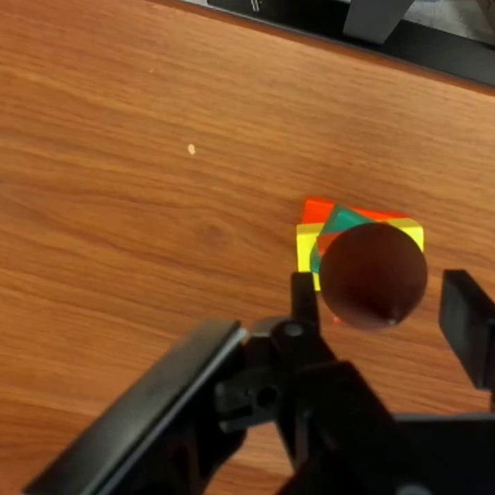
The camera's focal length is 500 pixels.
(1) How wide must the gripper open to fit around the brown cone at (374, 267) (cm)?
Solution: 3.7 centimetres
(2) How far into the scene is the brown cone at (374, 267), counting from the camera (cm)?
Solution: 16.9 centimetres
